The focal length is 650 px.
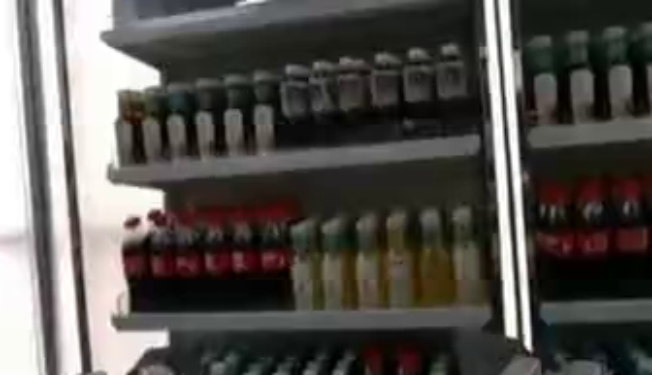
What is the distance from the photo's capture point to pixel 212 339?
1705mm

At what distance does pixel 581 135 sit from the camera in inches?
51.61

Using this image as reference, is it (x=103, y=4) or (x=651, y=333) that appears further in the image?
(x=103, y=4)

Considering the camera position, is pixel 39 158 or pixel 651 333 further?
pixel 39 158

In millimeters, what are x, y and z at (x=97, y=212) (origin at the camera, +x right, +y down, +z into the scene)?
(-804, 90, 2249)

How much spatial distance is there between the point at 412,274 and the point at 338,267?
0.538ft

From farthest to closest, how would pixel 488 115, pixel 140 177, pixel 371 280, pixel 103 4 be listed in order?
1. pixel 103 4
2. pixel 140 177
3. pixel 371 280
4. pixel 488 115

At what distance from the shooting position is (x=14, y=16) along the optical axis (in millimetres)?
2318

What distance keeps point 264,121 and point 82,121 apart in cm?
102.3

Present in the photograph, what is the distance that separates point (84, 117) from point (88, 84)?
11.4 centimetres

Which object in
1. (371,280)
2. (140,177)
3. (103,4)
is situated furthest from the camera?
(103,4)

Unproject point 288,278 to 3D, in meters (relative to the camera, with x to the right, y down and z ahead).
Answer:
(-0.089, 0.214, 1.502)

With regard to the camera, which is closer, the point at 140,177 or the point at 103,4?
the point at 140,177

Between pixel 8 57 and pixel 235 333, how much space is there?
56.60 inches

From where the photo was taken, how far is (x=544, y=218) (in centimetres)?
132.7

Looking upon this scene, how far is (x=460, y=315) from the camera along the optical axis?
1.336m

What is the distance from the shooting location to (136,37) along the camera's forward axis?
63.57 inches

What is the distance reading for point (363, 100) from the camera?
146.1cm

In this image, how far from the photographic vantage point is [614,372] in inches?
51.43

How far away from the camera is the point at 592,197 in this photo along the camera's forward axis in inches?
52.34

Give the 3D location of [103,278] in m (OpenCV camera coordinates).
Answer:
(-0.785, 0.322, 2.244)

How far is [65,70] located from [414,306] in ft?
3.159

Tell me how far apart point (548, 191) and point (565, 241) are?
112mm
